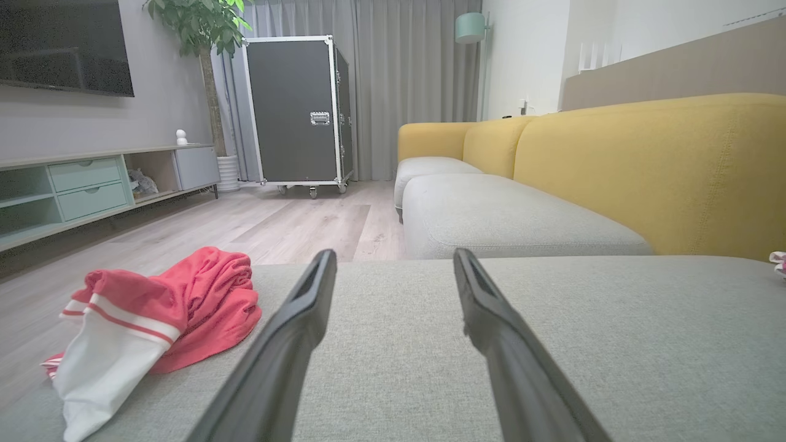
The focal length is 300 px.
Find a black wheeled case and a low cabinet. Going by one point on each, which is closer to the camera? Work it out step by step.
Black wheeled case: pixel (298, 111), depth ~ 248.6 cm
Low cabinet: pixel (85, 183), depth ~ 155.2 cm
Depths: 155.2 < 248.6
Answer: low cabinet
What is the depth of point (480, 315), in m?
0.082
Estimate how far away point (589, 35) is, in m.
1.658
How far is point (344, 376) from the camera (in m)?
0.261
